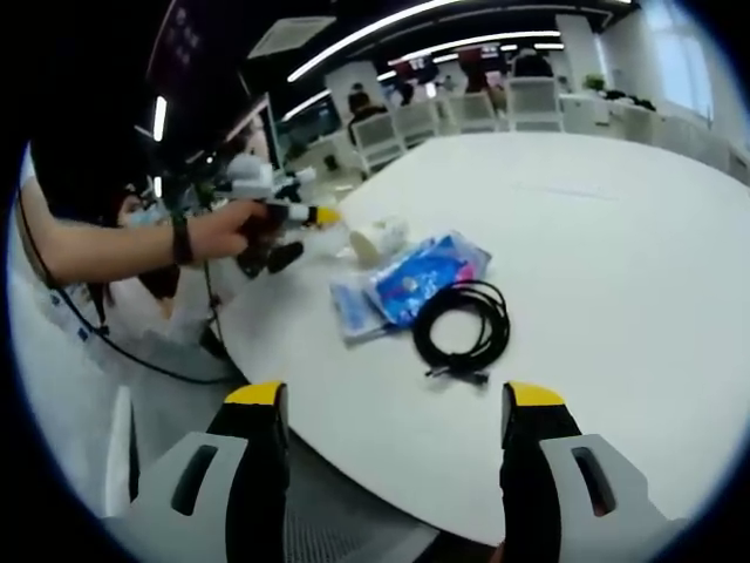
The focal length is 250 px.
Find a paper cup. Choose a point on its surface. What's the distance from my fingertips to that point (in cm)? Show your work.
Where the fingertips would meet: pixel (406, 377), depth ≈ 12.8 cm
Paper cup: pixel (381, 239), depth ≈ 38.3 cm
Forward = object depth - fingertip depth = 38.3 - 12.8 = 25.5 cm
Right of the fingertips ≈ -1.7 cm
Down from the fingertips ≈ -11.1 cm
Straight-line distance = √(forward² + right² + down²) = √(25.5² + (-1.7)² + (-11.1)²) = 27.9 cm
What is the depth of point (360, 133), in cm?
216.4
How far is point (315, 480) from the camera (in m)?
0.18
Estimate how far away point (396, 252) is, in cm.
41.1
